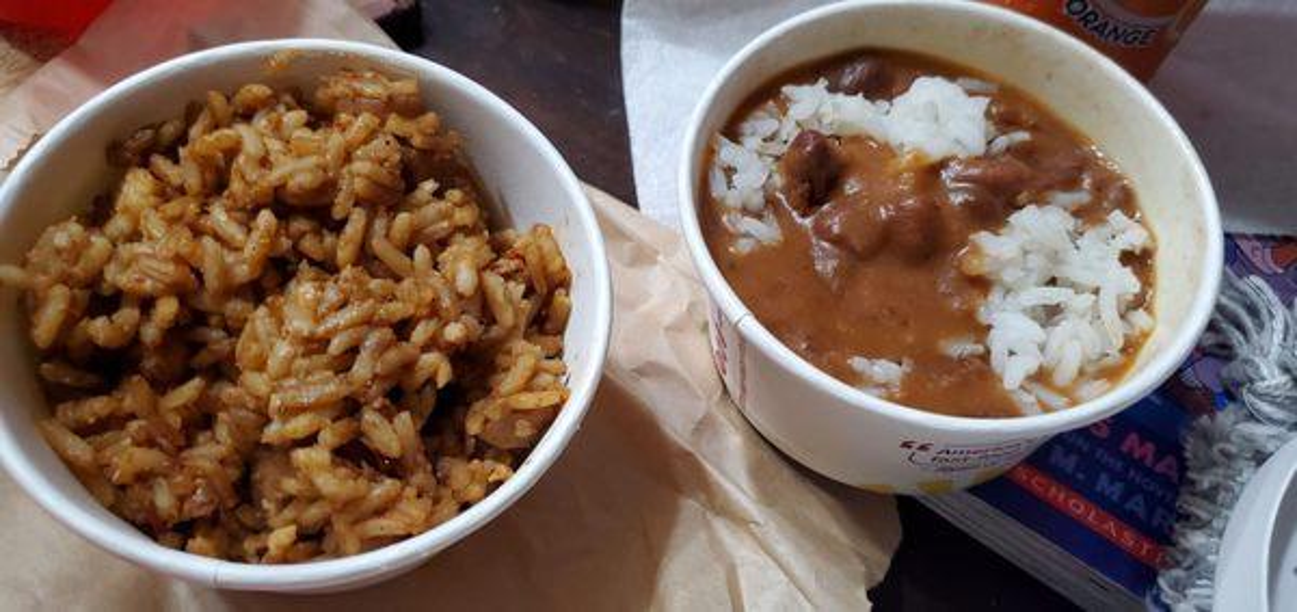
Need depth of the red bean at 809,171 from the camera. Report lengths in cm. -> Approx. 32.9 cm.
